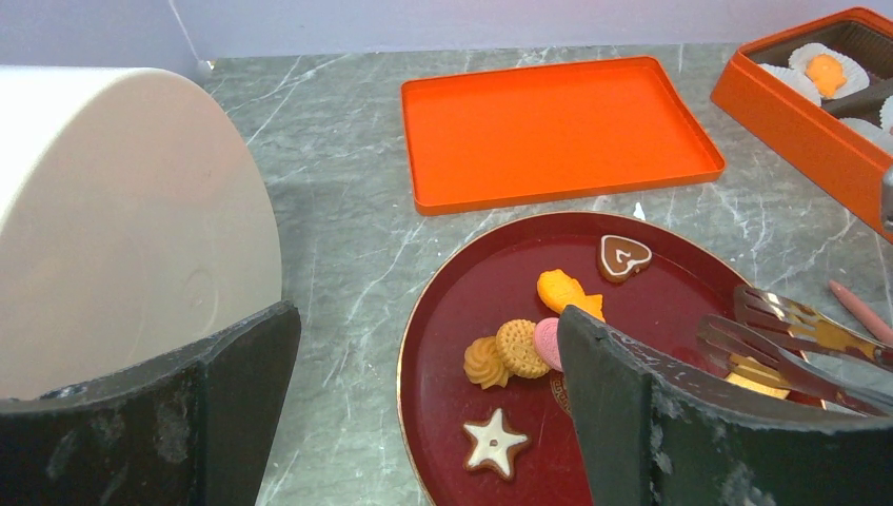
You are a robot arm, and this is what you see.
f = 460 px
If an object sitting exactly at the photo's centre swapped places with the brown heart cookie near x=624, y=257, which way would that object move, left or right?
right
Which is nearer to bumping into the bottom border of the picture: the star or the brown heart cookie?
the star
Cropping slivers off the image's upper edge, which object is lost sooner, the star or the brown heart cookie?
the brown heart cookie
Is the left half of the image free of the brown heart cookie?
yes
